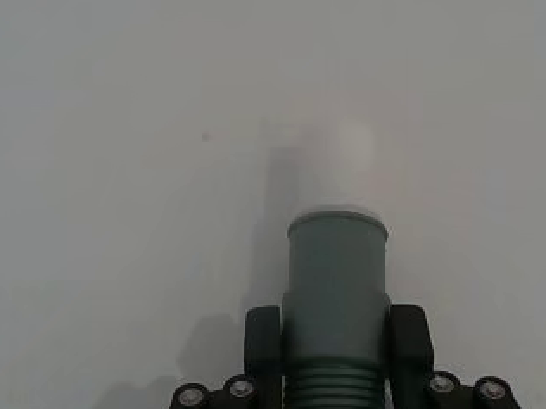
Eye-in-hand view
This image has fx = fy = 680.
depth of pixel (38,237)
Answer in centimeters. Roughly is fine. Use a full sentence. The picture puts pixel (38,237) at a depth of 21 cm.
depth of pixel (83,235)
Answer in centimeters. Roughly is fine. Use a full sentence. The picture puts pixel (83,235) at a depth of 21 cm.
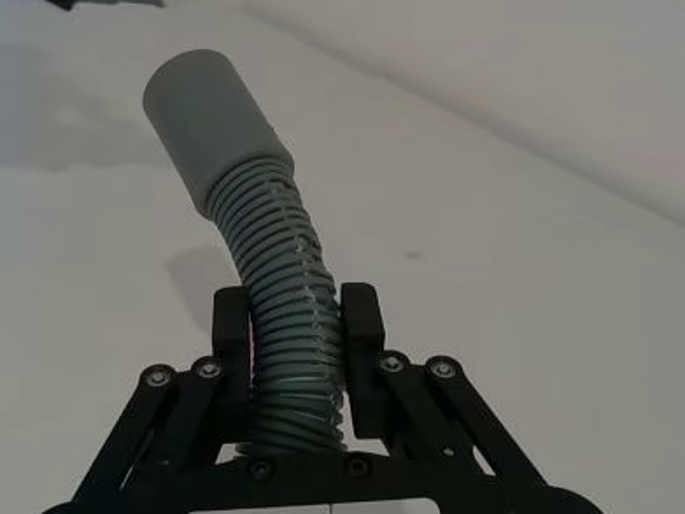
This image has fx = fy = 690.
depth of pixel (458,195)
Answer in centimeters. Roughly is fine. Use a full sentence. The picture puts pixel (458,195) at a depth of 47 cm.
depth of pixel (417,409)
Answer in centimeters. Roughly is fine. Use a full sentence. The picture puts pixel (417,409) at a depth of 15 cm.
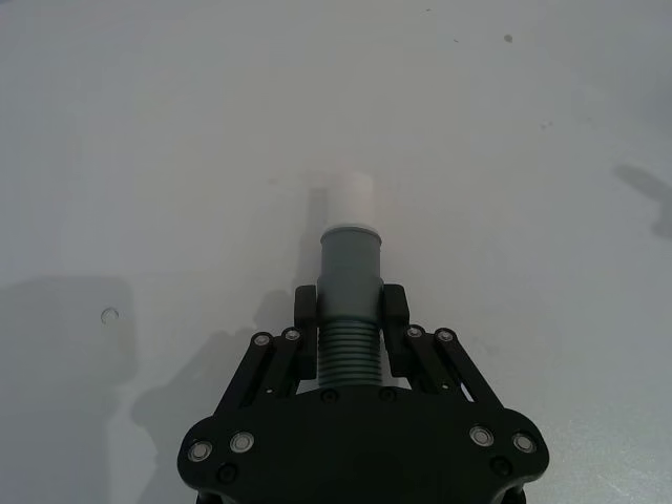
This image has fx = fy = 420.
depth of pixel (530,108)
Answer in centimeters. Roughly is fine. Use a full sentence. The picture puts pixel (530,108) at a depth of 25 cm.
depth of pixel (130,147)
Answer in centimeters. Roughly is fine. Use a full sentence. The picture puts pixel (130,147) at a depth of 22 cm.
